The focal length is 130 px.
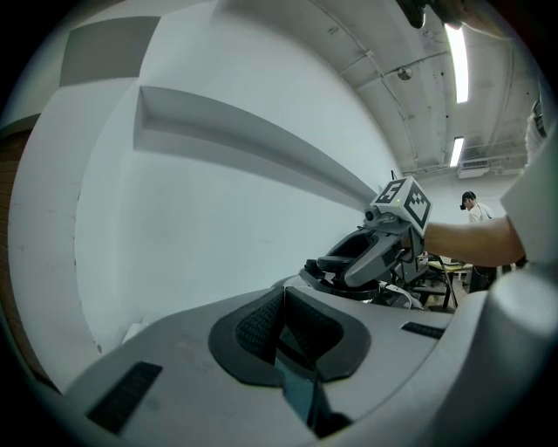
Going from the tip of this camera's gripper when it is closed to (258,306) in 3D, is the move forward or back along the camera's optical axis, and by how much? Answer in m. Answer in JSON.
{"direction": "back", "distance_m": 0.035}

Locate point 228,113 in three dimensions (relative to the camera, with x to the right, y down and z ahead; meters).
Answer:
(-0.179, -0.375, 0.359)

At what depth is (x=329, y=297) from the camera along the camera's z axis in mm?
83

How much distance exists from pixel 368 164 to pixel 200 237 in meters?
1.26

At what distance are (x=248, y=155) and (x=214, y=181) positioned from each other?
18.8 centimetres

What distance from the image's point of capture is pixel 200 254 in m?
0.41

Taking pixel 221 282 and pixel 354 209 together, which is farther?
pixel 354 209

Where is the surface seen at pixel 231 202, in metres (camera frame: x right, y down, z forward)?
(-0.189, -0.079, 0.481)

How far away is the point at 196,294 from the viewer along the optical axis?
15.33 inches

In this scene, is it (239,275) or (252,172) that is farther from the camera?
(252,172)

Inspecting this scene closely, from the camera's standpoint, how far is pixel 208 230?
1.420 feet

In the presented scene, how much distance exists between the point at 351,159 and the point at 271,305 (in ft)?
3.08

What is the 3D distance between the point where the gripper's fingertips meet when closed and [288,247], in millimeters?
516

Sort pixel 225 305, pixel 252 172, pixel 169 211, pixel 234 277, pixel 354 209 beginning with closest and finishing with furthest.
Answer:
pixel 225 305, pixel 169 211, pixel 234 277, pixel 252 172, pixel 354 209

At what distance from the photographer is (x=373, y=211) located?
0.631 ft

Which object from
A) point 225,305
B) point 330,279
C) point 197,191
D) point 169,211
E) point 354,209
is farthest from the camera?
point 354,209

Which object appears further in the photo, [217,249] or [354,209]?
[354,209]

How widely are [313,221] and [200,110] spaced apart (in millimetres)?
711

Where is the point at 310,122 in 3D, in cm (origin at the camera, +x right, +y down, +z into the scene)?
(14.3, -48.2, 53.6)

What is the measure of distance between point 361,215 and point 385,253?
1141mm

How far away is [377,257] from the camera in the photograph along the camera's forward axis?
140 millimetres

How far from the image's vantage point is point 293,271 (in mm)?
633

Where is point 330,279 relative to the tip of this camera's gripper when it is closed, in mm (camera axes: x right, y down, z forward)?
(64, 28, 64)

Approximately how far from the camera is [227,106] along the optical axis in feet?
1.08

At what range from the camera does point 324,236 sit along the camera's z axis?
779 mm

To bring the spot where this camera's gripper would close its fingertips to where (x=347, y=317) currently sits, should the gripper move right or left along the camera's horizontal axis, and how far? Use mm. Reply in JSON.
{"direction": "right", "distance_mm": 27}

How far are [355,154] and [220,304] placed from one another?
1.06 meters
